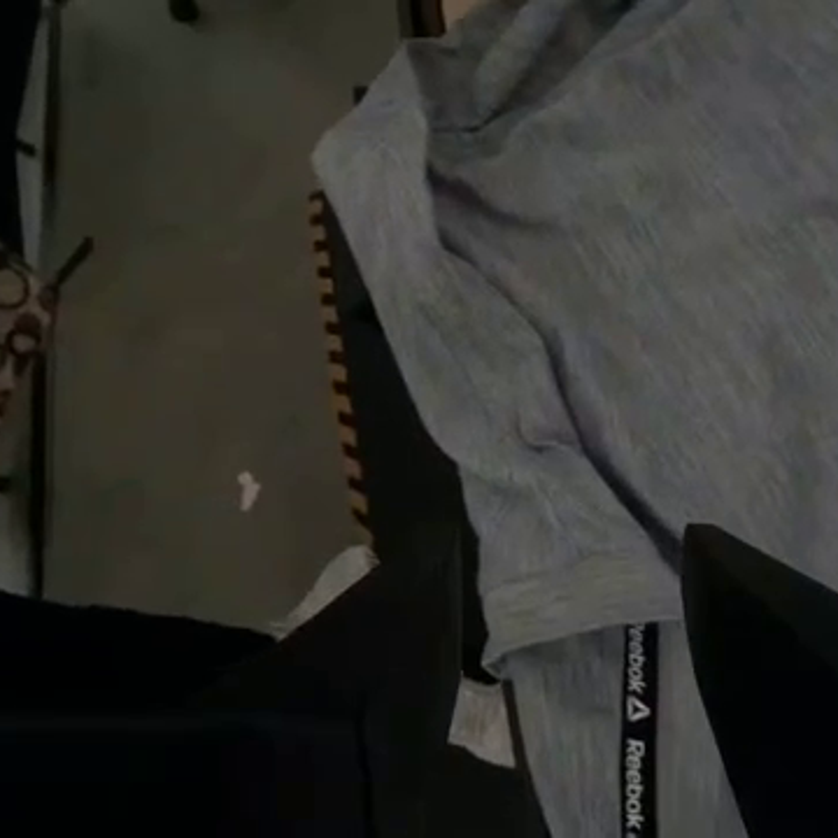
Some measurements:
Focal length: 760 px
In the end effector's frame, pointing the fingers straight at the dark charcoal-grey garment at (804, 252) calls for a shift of 7 centimeters right and 3 centimeters up.
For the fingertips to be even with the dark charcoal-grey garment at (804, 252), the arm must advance 11 centimeters.
